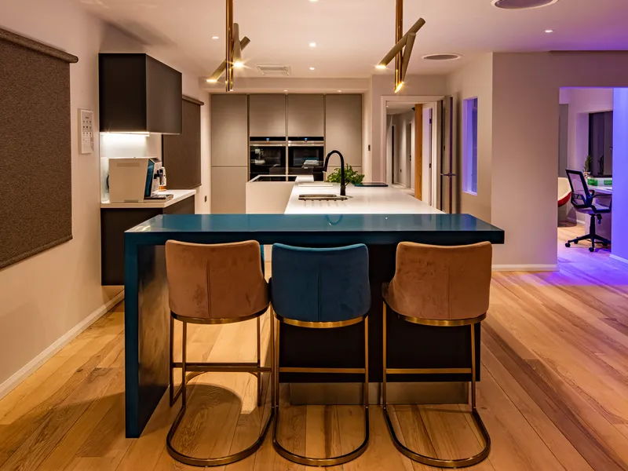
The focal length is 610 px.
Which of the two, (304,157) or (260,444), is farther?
(304,157)

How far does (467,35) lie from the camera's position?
5.54 metres

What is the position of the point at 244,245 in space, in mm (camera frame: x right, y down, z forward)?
(-298, 42, 2639)

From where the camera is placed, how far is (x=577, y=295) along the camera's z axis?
5520 millimetres

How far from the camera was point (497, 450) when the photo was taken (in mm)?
2654

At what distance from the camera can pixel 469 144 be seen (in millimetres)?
7621

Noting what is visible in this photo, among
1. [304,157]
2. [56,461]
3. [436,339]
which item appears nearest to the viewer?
[56,461]

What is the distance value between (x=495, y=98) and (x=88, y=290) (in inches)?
174

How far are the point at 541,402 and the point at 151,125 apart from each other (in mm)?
3586

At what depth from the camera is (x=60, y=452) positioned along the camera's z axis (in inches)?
104

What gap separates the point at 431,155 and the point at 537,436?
6267 mm

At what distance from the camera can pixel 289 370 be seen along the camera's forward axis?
2.93 m

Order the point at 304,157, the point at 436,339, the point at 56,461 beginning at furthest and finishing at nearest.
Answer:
the point at 304,157, the point at 436,339, the point at 56,461

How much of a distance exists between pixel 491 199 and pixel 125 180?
3775mm

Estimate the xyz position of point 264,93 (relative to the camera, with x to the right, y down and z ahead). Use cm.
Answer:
(-76, -217, 937)

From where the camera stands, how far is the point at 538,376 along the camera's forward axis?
11.6ft

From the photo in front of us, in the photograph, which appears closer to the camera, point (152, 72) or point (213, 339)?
point (213, 339)

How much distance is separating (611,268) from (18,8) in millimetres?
6079

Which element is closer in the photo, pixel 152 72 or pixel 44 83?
pixel 44 83

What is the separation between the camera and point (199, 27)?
17.4 feet

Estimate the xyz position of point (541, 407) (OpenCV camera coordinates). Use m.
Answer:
(1.14, 0.86, 3.08)

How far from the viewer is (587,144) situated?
10180mm

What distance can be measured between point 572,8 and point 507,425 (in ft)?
10.6
